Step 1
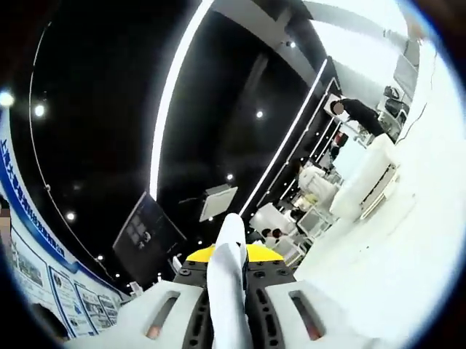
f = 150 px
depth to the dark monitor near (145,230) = 0.72 meters
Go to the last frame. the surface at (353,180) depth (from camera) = 0.52 meters
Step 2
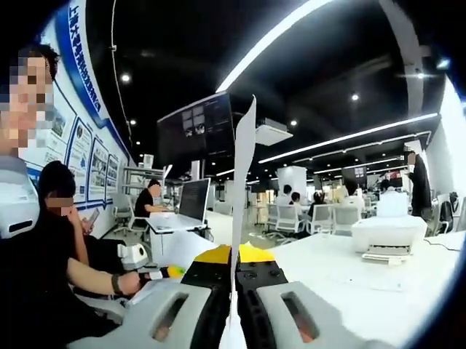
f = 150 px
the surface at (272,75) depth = 2.04 meters
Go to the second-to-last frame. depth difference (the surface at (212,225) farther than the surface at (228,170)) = 1.22 meters
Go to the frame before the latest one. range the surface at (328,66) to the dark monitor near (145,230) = 5.58 meters
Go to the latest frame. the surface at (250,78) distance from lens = 2.16 meters
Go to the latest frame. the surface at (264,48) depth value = 1.19 meters
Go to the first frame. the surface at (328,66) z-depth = 3.10 meters
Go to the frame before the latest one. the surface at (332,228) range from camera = 0.80 meters
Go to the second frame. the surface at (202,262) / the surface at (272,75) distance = 2.66 meters
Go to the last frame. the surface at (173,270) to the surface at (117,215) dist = 3.57 meters
